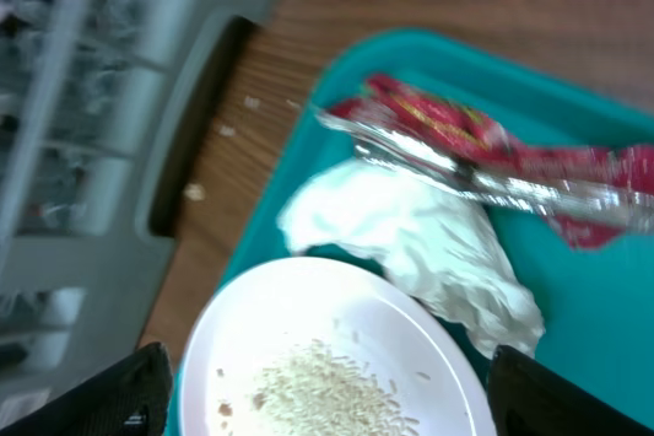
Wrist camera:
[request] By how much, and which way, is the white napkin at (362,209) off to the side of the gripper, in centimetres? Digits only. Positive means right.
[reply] 1.6
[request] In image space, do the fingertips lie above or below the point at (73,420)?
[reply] Above
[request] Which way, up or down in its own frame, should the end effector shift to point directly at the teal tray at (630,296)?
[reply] down
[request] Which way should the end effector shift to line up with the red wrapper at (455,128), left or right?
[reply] right
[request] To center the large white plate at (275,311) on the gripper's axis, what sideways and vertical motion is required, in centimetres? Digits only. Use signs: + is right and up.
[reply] (-3.1, -7.2)
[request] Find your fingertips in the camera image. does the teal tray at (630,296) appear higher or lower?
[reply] Higher
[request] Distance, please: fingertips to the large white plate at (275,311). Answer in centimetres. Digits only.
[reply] 13.8
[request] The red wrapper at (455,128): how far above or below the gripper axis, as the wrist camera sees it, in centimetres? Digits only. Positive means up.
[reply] 3.5
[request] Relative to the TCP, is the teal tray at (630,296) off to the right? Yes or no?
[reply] Yes
